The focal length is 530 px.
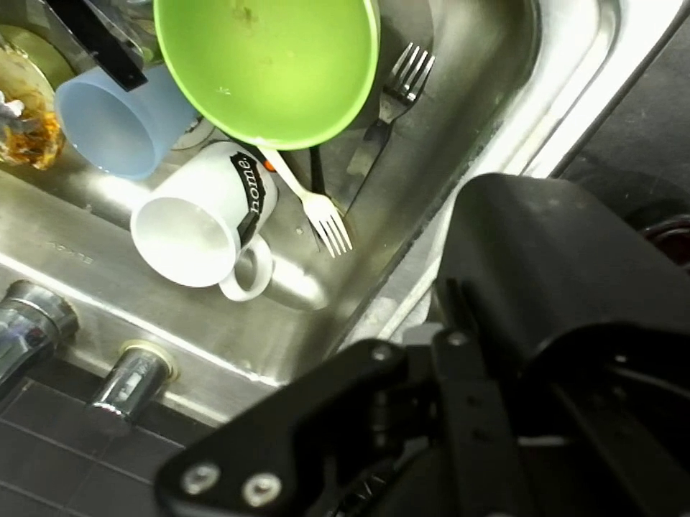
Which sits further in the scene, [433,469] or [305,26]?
[305,26]

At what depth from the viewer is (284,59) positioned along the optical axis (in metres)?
0.38

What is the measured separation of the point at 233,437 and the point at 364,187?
1.271 ft

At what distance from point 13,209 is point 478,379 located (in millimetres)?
498

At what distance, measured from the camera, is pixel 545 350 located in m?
0.10

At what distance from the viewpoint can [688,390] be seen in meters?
0.10

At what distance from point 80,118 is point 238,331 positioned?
220 millimetres

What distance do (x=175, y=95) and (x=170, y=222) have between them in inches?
4.09

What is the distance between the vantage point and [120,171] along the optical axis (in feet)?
1.49

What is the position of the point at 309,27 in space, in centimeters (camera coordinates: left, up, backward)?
(2.4, 16.0, -36.5)

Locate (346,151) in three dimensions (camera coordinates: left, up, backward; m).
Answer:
(-0.002, 0.092, -0.453)

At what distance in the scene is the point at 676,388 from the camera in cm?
10.4

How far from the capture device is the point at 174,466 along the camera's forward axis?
8.6cm

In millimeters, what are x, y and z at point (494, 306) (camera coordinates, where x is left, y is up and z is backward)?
(-36, -12, -125)

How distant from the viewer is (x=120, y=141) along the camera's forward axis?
448mm

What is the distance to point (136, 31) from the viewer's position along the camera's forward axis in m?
0.35

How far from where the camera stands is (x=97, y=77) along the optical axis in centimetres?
39.8

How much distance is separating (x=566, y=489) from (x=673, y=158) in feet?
0.81

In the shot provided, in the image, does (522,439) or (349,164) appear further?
(349,164)

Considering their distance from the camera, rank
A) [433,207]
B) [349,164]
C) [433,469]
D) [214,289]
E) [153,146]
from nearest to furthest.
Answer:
[433,469], [433,207], [153,146], [349,164], [214,289]

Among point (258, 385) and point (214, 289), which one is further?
point (214, 289)

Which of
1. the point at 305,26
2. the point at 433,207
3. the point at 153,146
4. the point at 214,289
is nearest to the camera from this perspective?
the point at 433,207

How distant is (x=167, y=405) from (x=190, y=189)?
224 millimetres
